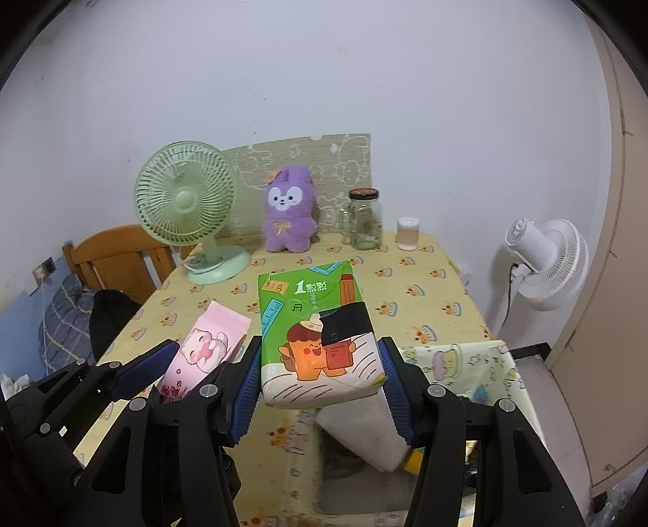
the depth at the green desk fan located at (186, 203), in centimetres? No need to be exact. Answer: 40 cm.
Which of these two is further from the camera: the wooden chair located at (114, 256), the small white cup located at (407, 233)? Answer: The wooden chair.
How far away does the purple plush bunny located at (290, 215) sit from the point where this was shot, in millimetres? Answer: 585 mm.
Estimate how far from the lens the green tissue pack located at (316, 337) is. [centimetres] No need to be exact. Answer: 11 cm.
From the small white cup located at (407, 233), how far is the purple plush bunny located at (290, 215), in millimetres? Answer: 285 mm.
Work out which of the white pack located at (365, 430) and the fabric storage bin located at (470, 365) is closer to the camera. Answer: The white pack.
